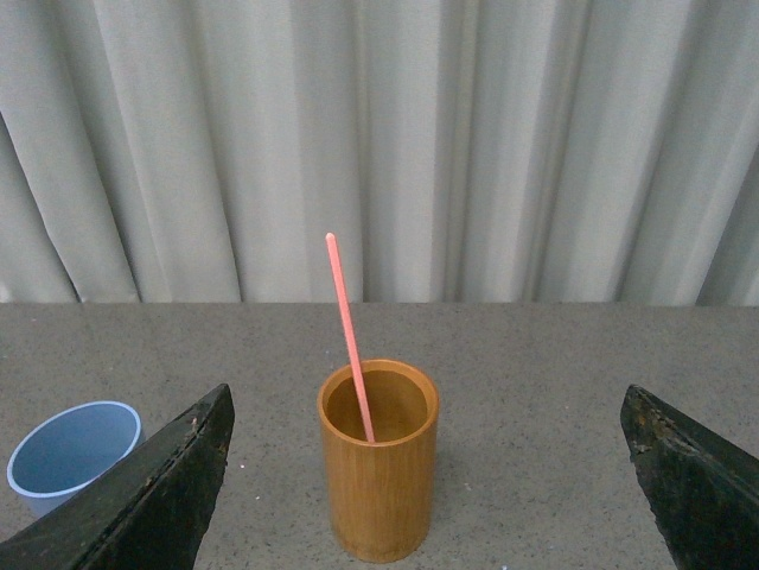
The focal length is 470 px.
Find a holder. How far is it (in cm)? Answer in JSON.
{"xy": [380, 466], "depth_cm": 28.7}
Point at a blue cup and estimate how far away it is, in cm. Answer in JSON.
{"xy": [68, 454], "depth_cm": 34.4}
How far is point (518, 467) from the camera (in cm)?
41.7
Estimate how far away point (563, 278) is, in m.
0.678
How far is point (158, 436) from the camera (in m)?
0.080
